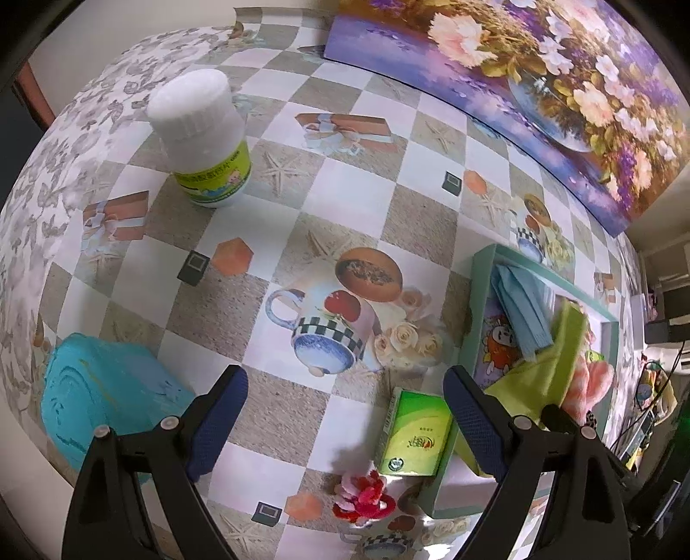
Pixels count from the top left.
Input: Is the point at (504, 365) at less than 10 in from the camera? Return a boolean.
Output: true
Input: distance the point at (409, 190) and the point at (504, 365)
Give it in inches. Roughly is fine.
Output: It comes to 7 in.
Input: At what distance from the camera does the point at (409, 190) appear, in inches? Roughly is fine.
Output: The point at (409, 190) sits about 9 in away.
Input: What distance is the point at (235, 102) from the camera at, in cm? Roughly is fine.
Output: The depth is 21 cm.
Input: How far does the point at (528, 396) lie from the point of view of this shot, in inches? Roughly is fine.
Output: Roughly 7 in from the viewpoint.
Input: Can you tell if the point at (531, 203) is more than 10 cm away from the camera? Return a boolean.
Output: true
